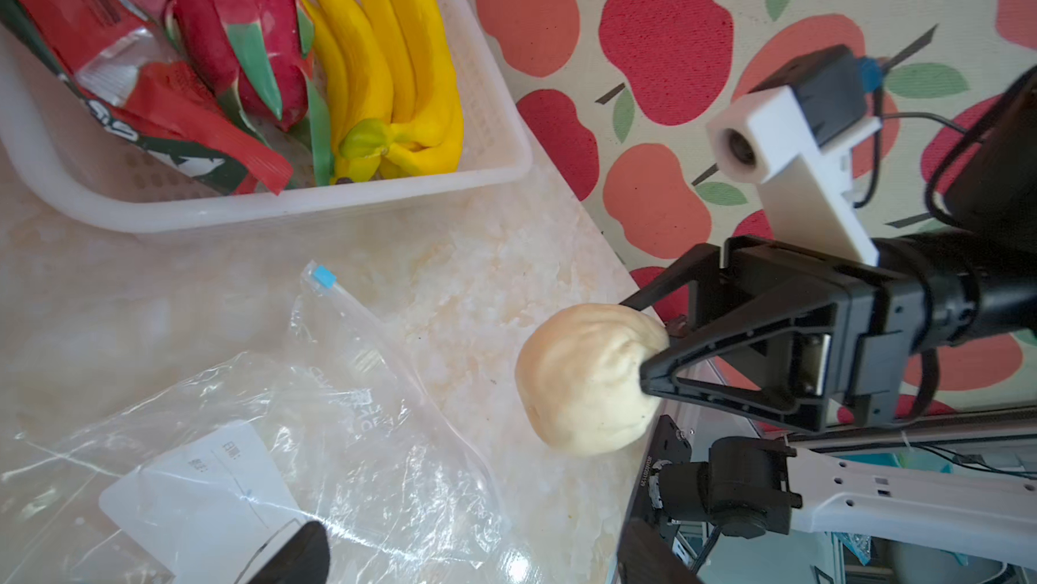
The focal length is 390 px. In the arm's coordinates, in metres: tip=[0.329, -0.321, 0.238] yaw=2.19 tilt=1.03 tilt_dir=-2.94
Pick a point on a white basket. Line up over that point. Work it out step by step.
White basket: pixel (72, 173)
Spot straight below the gripper: (293, 518)
Error right in the image ≈ -0.138 m
Error up in the image ≈ 0.134 m
Image right, in the arm's axes = (cos(yaw), sin(yaw)) = (cos(2.19), sin(2.19)) = (-0.580, 0.814)
Image up, in the arm's axes = (-sin(yaw), cos(yaw)) = (-0.814, -0.580)
Move = error right × image right + error up × image up = -0.138 × (-0.580, 0.814) + 0.134 × (-0.814, -0.580) = (-0.029, -0.190) m
Target = tip + move = (0.329, -0.321) + (-0.029, -0.190) = (0.300, -0.511) m
Distance to move = √((-0.029)² + (-0.190)²) = 0.192 m
Lined up already (within 0.02 m)? 0.192 ≥ 0.02, so no
